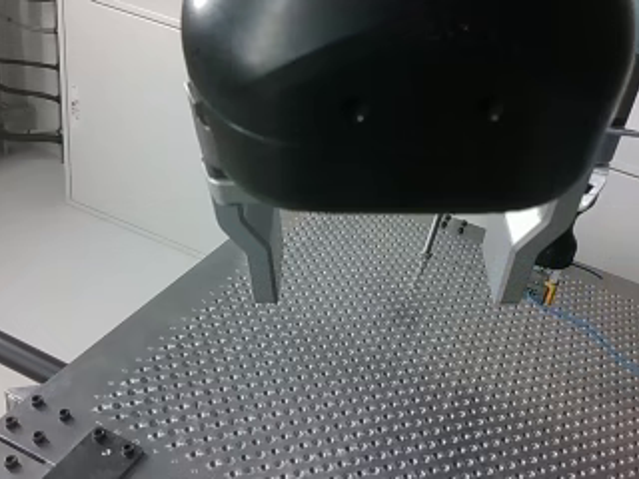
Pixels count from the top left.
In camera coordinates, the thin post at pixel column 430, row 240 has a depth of 90.3 centimeters.
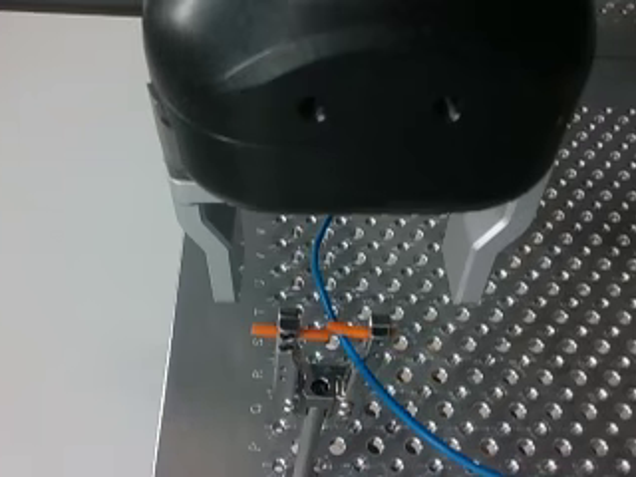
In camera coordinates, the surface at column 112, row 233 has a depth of 38.5 centimeters.
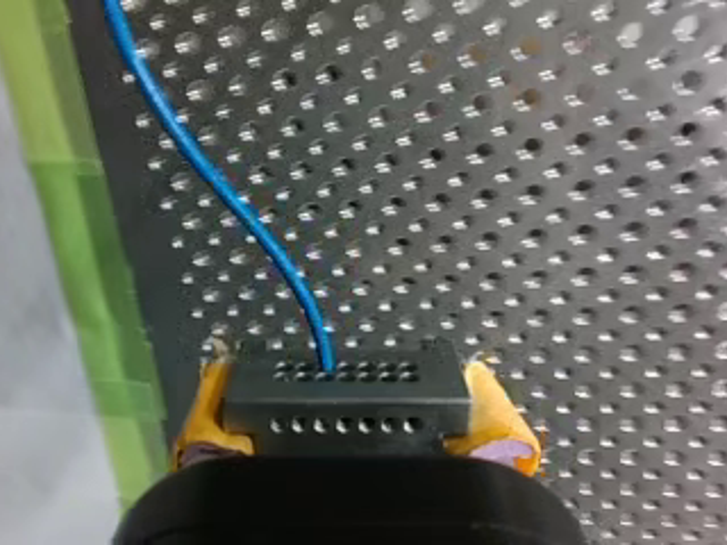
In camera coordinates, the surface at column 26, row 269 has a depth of 36.6 centimeters.
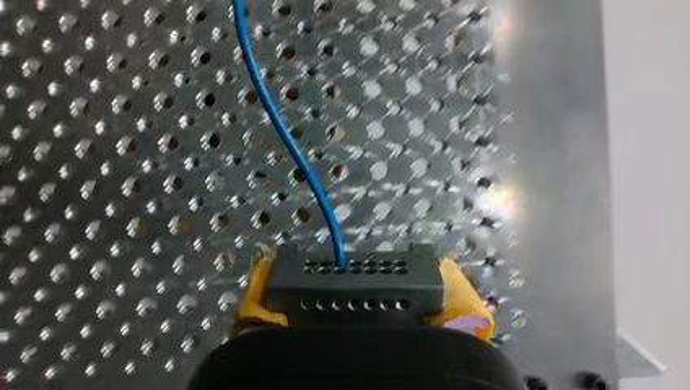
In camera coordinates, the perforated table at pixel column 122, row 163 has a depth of 23.6 centimeters.
